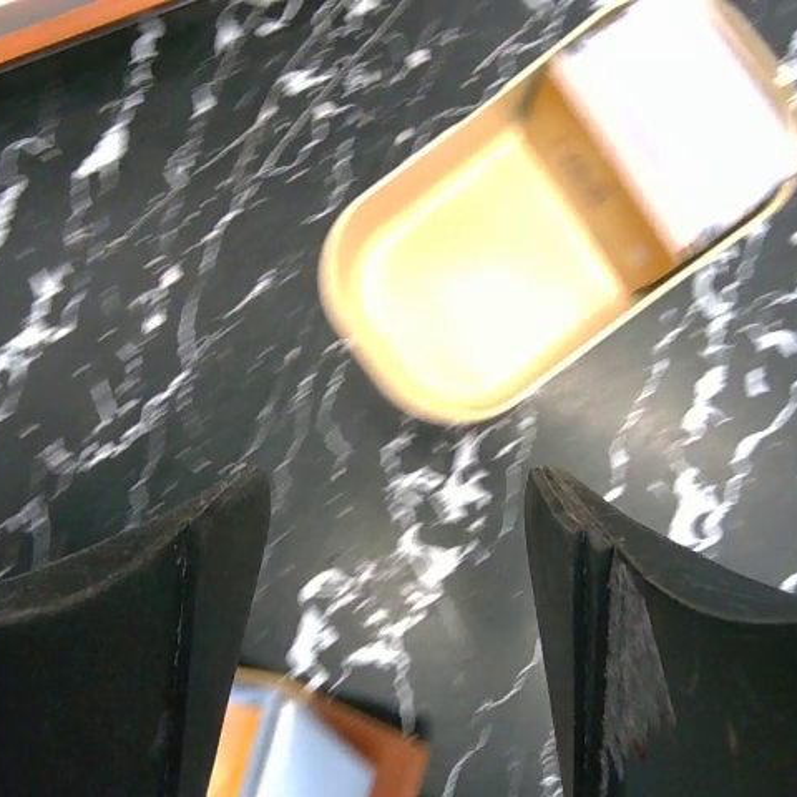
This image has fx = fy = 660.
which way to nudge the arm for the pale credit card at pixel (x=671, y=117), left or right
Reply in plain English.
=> To bring the tool in line with the pale credit card at pixel (x=671, y=117), nudge it right.
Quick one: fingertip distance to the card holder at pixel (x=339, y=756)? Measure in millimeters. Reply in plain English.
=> From the end effector fingertips to the card holder at pixel (x=339, y=756) it is 211 millimetres.
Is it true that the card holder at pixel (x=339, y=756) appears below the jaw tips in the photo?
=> Yes.
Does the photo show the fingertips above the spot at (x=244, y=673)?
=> Yes.
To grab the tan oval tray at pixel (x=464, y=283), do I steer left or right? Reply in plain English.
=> Horizontally, the tan oval tray at pixel (x=464, y=283) is offset from the gripper to the right.
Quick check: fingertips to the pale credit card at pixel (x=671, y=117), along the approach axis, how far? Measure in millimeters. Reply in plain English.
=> Moving straight along its axis, the tool tip reaches the level of the pale credit card at pixel (x=671, y=117) after 140 millimetres.
